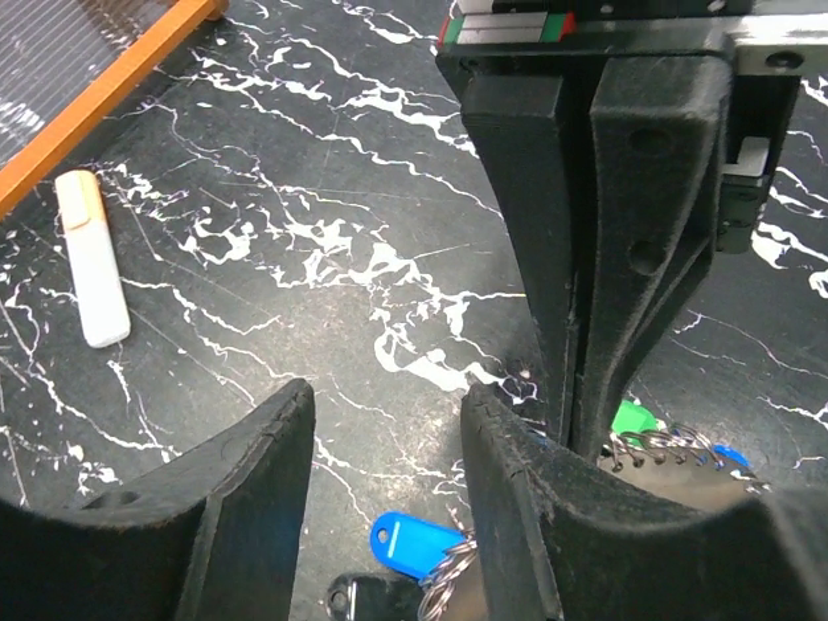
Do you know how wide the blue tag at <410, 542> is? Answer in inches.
0.9 inches
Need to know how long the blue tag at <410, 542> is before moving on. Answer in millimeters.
33 millimeters
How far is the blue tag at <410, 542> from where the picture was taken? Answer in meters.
0.233 meters
